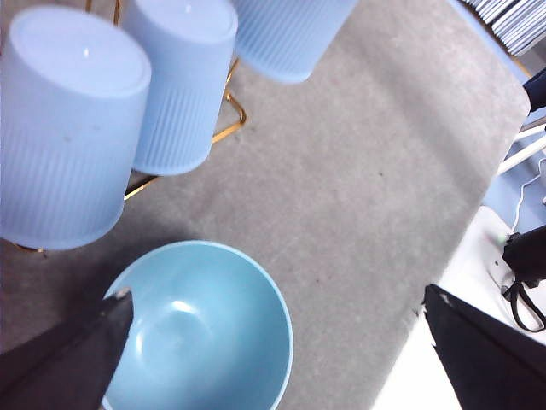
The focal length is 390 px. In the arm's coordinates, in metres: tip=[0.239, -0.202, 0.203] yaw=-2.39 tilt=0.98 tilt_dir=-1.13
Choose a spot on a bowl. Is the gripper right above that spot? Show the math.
Bowl: pixel (209, 346)
Going straight down, the gripper lands at: (174, 377)
Gap right in the picture ~ 0.021 m
Gap up in the picture ~ 0.021 m
Picture right, in the arm's axes = (cos(yaw), sin(yaw)) = (cos(-2.39), sin(-2.39)) = (-0.731, -0.683)
Picture up, in the arm's axes = (-sin(yaw), cos(yaw)) = (0.683, -0.731)
Move = gap right * picture right + gap up * picture up = 0.021 * (-0.731, -0.683) + 0.021 * (0.683, -0.731) = (-0.001, -0.030) m
Target = tip + move = (0.239, -0.202) + (-0.001, -0.030) = (0.238, -0.232) m
Distance to move = sqrt((-0.001)**2 + (-0.030)**2) = 0.030 m
Lined up (within 0.02 m)? 0.030 >= 0.02, so no
